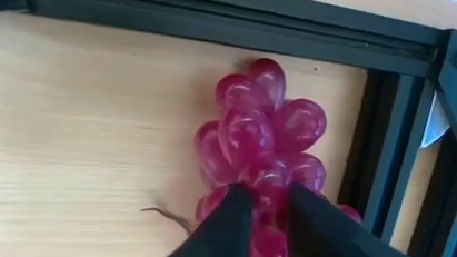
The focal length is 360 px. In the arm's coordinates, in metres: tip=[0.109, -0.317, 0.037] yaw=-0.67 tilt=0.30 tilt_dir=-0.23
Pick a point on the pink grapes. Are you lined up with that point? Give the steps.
Pink grapes: pixel (259, 161)
Where the gripper would land: (257, 212)
Gap right in the image ≈ 0.002 m
Gap up in the image ≈ 0.015 m
Image right, in the arm's axes = (cos(yaw), sin(yaw)) = (cos(-0.67), sin(-0.67)) = (0.784, -0.621)
Image up, in the arm's axes = (-sin(yaw), cos(yaw)) = (0.621, 0.784)
Move = gap right × image right + gap up × image up = 0.002 × (0.784, -0.621) + 0.015 × (0.621, 0.784) = (0.011, 0.011) m
New position = tip + move = (0.109, -0.317) + (0.011, 0.011) = (0.120, -0.306) m
Distance to move = √(0.011² + 0.011²) = 0.016 m
Lined up (within 0.02 m)? 0.016 < 0.02, so yes
